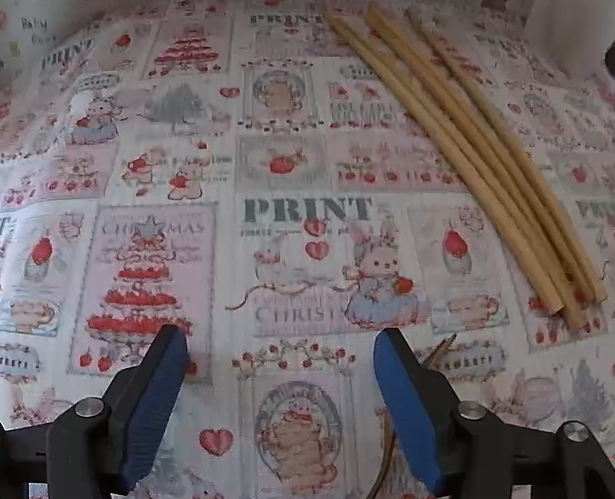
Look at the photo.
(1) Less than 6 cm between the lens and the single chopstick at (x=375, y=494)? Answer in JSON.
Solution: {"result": false}
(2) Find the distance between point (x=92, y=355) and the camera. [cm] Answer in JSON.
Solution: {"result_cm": 12.0}
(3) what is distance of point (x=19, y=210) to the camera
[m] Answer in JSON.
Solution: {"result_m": 0.151}
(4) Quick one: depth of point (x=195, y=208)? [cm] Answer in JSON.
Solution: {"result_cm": 15.3}
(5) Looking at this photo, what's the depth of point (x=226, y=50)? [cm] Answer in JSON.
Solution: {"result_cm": 21.0}
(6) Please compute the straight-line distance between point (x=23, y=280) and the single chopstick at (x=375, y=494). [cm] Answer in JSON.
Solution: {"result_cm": 15.9}
